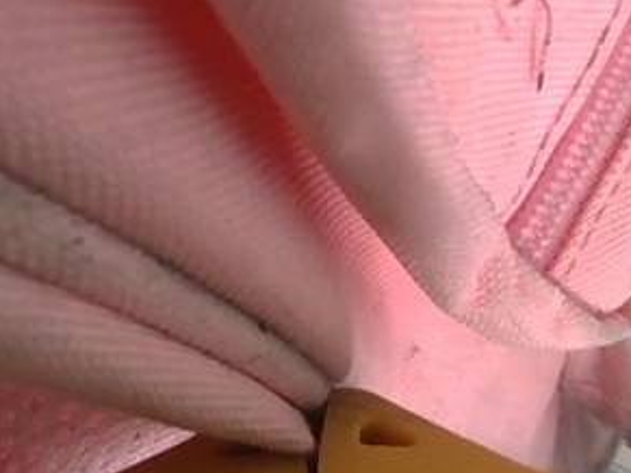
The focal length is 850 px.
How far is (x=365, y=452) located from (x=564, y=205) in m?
0.06

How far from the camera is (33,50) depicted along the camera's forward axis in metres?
0.06

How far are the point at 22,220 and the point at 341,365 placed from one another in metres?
0.04

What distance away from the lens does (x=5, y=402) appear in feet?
0.27

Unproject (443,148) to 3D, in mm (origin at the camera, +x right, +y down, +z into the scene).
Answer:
(13, -9, 85)

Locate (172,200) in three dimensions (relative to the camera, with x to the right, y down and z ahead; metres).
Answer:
(-0.012, -0.003, 0.069)

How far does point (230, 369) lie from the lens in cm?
7.7

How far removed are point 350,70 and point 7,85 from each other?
0.095 ft

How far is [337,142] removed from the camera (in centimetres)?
8.0

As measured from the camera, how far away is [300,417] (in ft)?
0.28

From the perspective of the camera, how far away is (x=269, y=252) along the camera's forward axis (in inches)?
3.18

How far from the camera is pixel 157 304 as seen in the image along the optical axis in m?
0.07

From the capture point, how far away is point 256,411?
0.255ft

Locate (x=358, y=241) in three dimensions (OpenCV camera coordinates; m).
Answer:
(0.005, 0.000, 0.100)

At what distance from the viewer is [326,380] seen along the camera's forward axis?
0.09 meters

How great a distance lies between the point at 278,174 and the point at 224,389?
0.02m

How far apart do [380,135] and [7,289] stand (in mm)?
37
